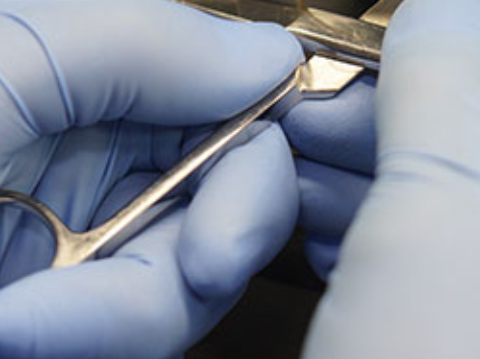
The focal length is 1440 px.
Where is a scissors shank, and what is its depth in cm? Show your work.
Position in the image: (181, 171)
Endpoints: (66, 263), (300, 73)
Span in the image = √((300 − 66)² + (263 − 73)²) = 301 px
Physical span ≈ 5.5 cm
Distance = focal length × physical span / span in the image = 1440 × 5.5 / 301 = 26.3 cm
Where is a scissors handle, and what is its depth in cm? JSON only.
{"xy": [121, 219], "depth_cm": 25.6}
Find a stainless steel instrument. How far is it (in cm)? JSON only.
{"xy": [361, 48], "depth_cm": 26.9}
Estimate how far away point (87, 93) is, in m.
0.265
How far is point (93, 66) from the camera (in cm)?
26.3
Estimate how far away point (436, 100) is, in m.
0.246
